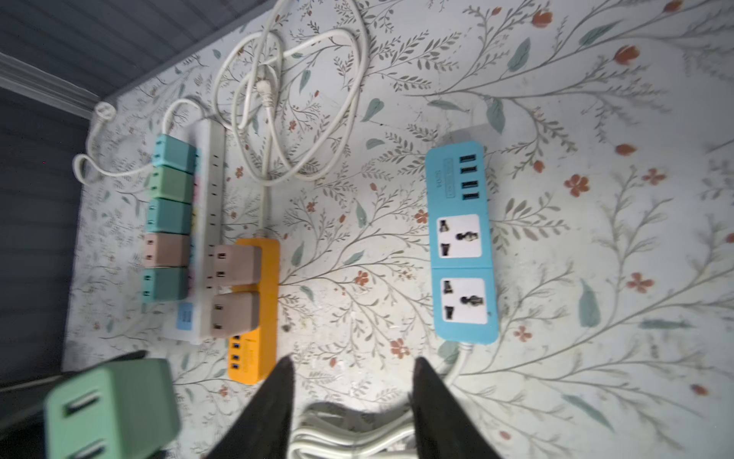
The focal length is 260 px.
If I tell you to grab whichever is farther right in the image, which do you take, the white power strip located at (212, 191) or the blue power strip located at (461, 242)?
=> The blue power strip.
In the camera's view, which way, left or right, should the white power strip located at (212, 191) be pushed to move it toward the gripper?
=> Right.
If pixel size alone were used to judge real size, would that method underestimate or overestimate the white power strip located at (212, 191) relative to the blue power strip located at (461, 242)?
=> Underestimate.
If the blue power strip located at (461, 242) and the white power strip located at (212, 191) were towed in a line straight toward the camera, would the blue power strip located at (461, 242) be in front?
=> Yes.
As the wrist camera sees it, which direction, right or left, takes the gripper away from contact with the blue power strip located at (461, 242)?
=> Left.
